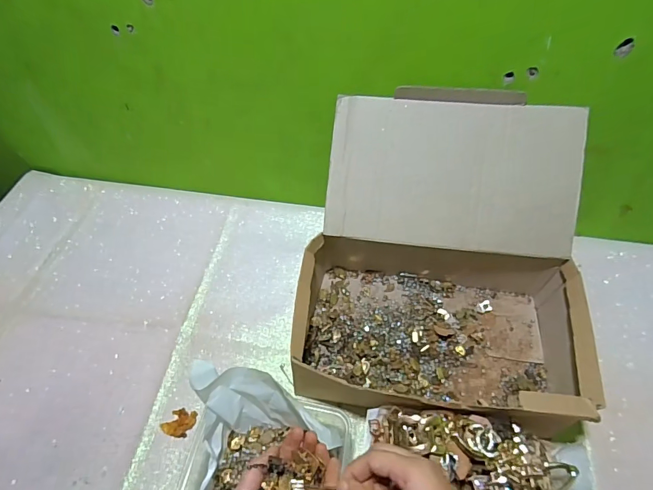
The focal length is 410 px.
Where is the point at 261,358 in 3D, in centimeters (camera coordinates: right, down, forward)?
(-8.9, 15.6, 56.0)

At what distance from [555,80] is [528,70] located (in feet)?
0.11

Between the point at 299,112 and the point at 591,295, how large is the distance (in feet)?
1.64

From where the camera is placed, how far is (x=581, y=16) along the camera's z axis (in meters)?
0.46

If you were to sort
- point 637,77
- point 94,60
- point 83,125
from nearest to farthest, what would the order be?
point 637,77
point 94,60
point 83,125

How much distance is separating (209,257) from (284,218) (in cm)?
14.2

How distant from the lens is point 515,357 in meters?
0.56

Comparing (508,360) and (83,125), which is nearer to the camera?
(508,360)

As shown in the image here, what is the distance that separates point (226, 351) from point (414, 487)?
345 mm

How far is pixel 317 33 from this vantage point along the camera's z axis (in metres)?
0.52

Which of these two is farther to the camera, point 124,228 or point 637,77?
point 124,228

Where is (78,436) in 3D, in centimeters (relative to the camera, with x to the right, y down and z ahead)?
(-30.5, 23.5, 49.3)

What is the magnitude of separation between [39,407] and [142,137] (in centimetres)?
42.6

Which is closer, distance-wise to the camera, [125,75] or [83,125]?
[125,75]

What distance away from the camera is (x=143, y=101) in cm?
62.6

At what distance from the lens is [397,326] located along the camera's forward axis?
0.58 meters

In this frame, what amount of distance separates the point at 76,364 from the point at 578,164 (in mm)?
701

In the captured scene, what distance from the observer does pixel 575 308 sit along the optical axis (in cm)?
50.1

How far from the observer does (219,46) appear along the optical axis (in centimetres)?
53.1

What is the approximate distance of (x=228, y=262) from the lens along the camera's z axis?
2.170 feet

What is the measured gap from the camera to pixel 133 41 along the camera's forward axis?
550 mm

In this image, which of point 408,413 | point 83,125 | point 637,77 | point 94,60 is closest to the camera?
point 408,413

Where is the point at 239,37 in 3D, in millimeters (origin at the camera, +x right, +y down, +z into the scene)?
(-110, -262, 517)
